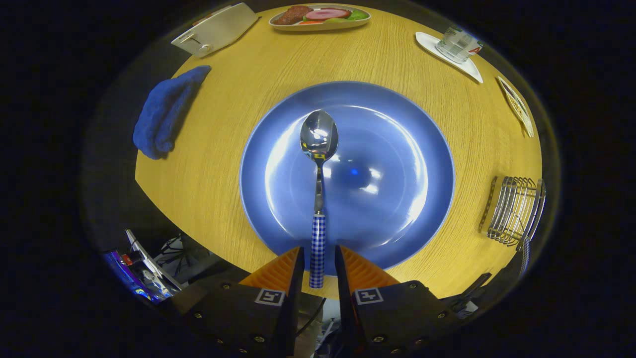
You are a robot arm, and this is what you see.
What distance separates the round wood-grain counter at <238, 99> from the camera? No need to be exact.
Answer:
0.17 m
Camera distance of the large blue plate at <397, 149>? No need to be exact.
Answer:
0.14 m
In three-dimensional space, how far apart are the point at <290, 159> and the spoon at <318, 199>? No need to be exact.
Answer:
0.05 m
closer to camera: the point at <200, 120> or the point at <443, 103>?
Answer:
The point at <443, 103>
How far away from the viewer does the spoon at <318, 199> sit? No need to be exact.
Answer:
0.15 m
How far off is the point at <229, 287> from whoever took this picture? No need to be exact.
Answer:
0.06 m
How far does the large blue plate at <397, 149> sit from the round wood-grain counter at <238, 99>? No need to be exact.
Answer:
0.21 m
